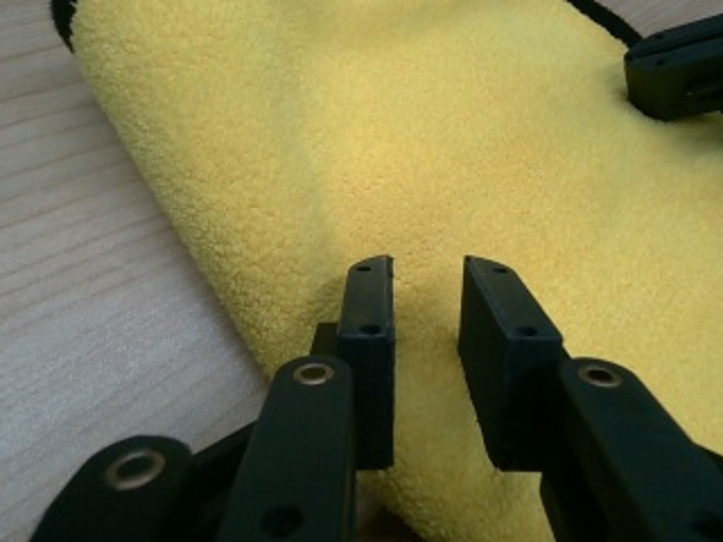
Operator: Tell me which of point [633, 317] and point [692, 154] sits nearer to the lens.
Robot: point [633, 317]
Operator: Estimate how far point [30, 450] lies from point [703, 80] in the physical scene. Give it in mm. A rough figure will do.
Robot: approximately 202 millimetres
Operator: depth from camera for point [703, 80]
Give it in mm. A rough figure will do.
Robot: approximately 150 millimetres
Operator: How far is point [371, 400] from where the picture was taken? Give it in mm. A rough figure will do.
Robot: approximately 72 millimetres
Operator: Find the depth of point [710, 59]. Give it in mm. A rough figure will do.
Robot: approximately 145 millimetres
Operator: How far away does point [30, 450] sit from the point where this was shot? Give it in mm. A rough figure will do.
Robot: approximately 91 millimetres
